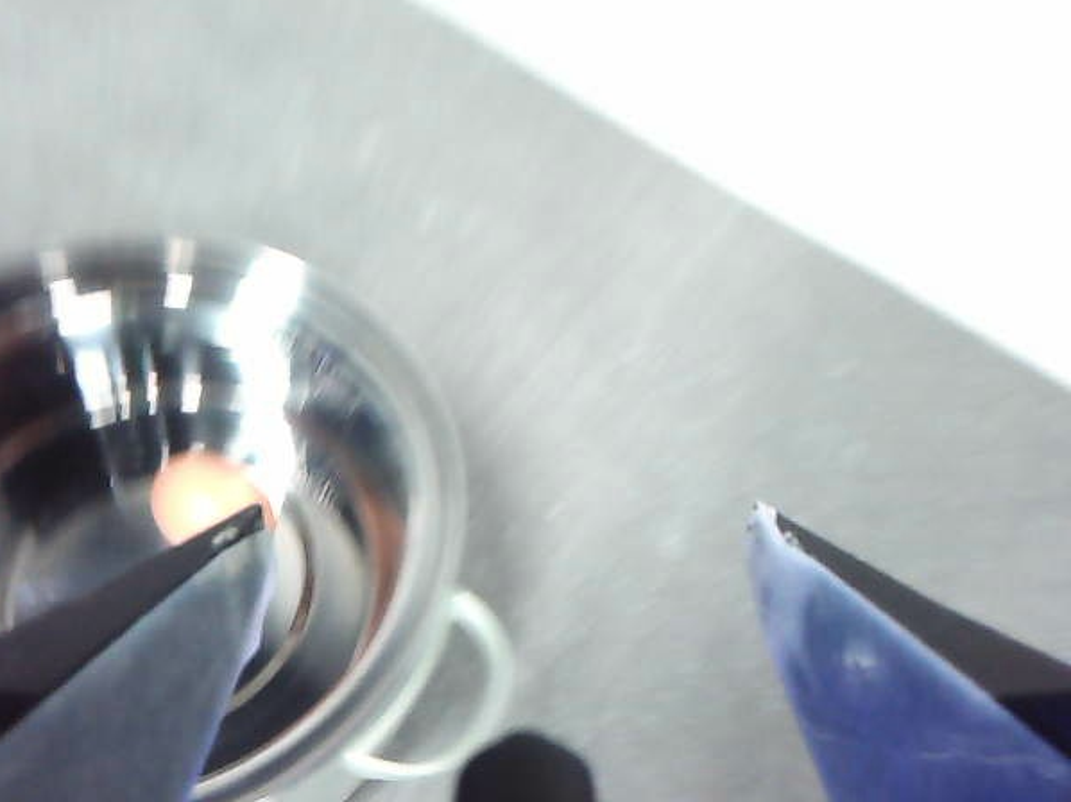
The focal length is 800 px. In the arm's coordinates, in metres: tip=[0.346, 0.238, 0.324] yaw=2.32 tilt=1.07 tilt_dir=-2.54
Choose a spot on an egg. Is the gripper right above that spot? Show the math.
Egg: pixel (194, 494)
Going straight down, the gripper lands at: (358, 782)
Error right in the picture ≈ -0.087 m
Error up in the picture ≈ 0.130 m
Picture right, in the arm's axes = (cos(yaw), sin(yaw)) = (cos(2.32), sin(2.32)) = (-0.681, 0.732)
Picture up, in the arm's axes = (-sin(yaw), cos(yaw)) = (-0.732, -0.681)
Move = error right × picture right + error up × picture up = -0.087 × (-0.681, 0.732) + 0.130 × (-0.732, -0.681) = (-0.036, -0.152) m
Goal = tip + move = (0.346, 0.238) + (-0.036, -0.152) = (0.310, 0.086) m
Distance to move = √((-0.036)² + (-0.152)²) = 0.156 m
Lined up (within 0.02 m)? 0.156 ≥ 0.02, so no
